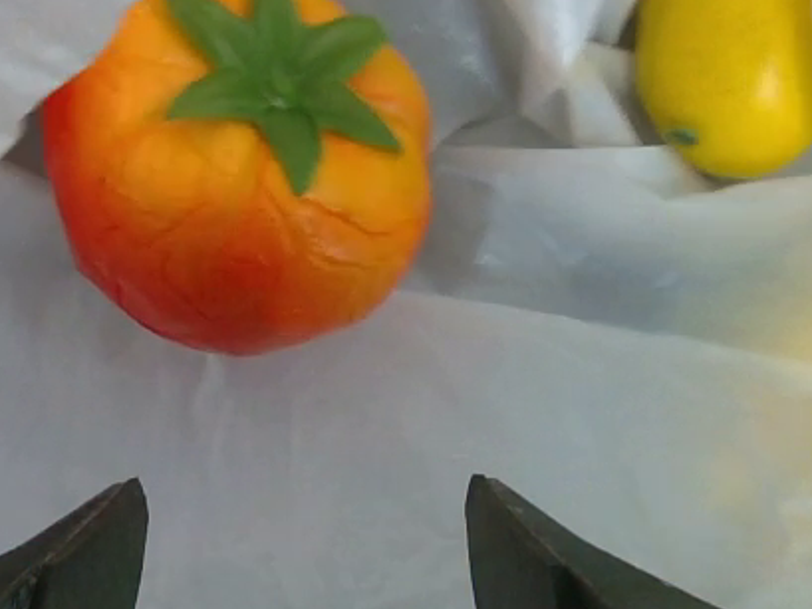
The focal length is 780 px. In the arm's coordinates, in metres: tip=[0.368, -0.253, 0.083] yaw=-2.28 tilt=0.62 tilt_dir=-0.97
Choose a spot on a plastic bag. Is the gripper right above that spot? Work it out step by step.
Plastic bag: at (662, 330)
Where the gripper would land: (260, 396)
Gap right in the picture ≈ 0.122 m
Gap up in the picture ≈ 0.013 m
Picture right, in the arm's axes = (cos(yaw), sin(yaw)) = (cos(-2.28), sin(-2.28)) = (-0.651, -0.759)
Picture up, in the arm's axes = (-sin(yaw), cos(yaw)) = (0.759, -0.651)
Move = gap right * picture right + gap up * picture up = 0.122 * (-0.651, -0.759) + 0.013 * (0.759, -0.651) = (-0.070, -0.101) m
Target = tip + move = (0.368, -0.253) + (-0.070, -0.101) = (0.298, -0.354) m
Length of the move = sqrt((-0.070)^2 + (-0.101)^2) = 0.123 m
Lined up (within 0.02 m)? 0.123 >= 0.02, so no
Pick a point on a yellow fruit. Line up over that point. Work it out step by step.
Yellow fruit: at (735, 82)
Where the gripper would land: (260, 396)
Gap right in the picture ≈ 0.100 m
Gap up in the picture ≈ 0.078 m
Picture right, in the arm's axes = (cos(yaw), sin(yaw)) = (cos(-2.28), sin(-2.28)) = (-0.651, -0.759)
Picture up, in the arm's axes = (-sin(yaw), cos(yaw)) = (0.759, -0.651)
Move = gap right * picture right + gap up * picture up = 0.100 * (-0.651, -0.759) + 0.078 * (0.759, -0.651) = (-0.006, -0.127) m
Target = tip + move = (0.368, -0.253) + (-0.006, -0.127) = (0.362, -0.380) m
Length of the move = sqrt((-0.006)^2 + (-0.127)^2) = 0.127 m
Already lined up (within 0.02 m)? 0.127 >= 0.02, so no
